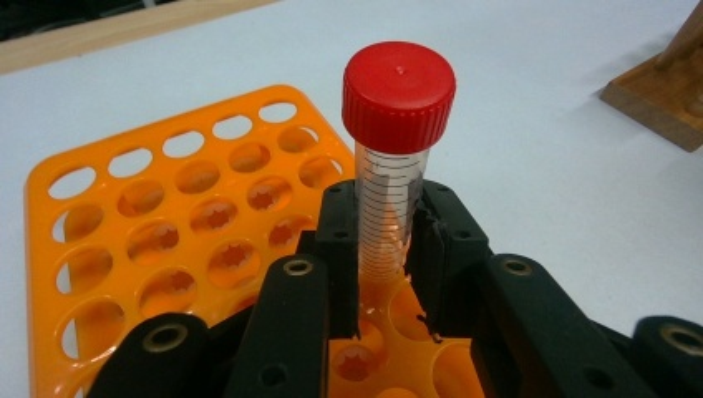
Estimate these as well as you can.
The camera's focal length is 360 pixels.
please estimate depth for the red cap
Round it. The red cap lies at roughly 6 cm from the camera.
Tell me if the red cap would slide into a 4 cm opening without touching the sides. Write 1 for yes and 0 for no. 1
